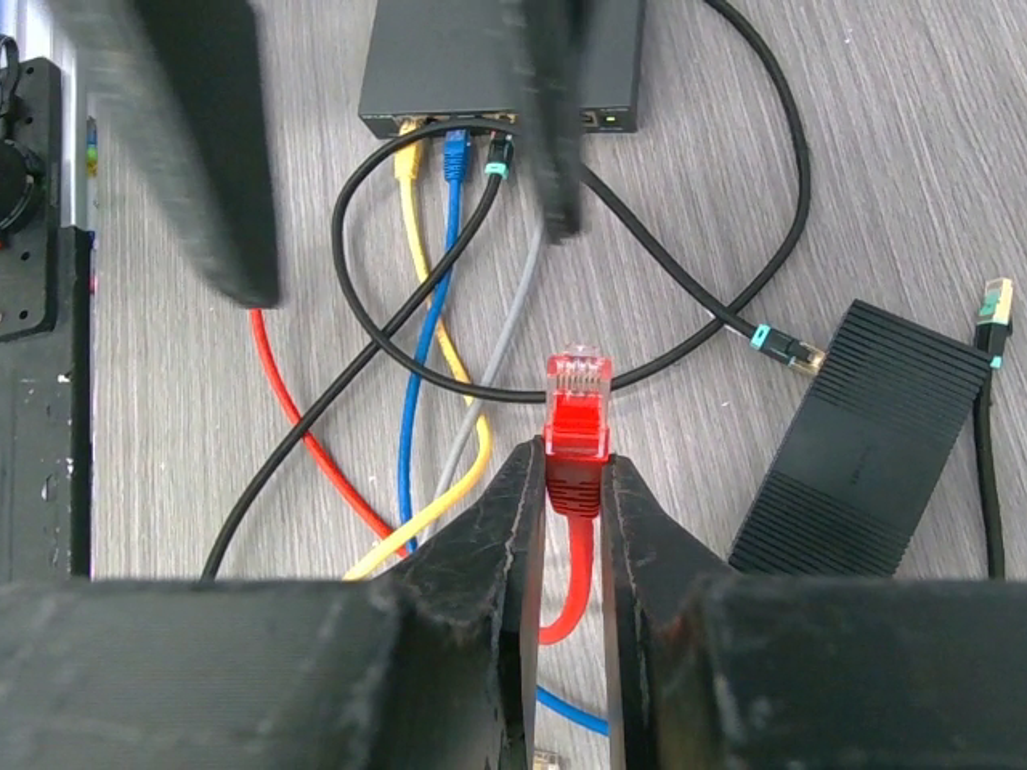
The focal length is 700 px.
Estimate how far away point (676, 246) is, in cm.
37.2
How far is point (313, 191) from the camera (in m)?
0.42
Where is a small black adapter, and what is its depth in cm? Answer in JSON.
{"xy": [872, 437], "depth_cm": 30.7}
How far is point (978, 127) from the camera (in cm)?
35.7
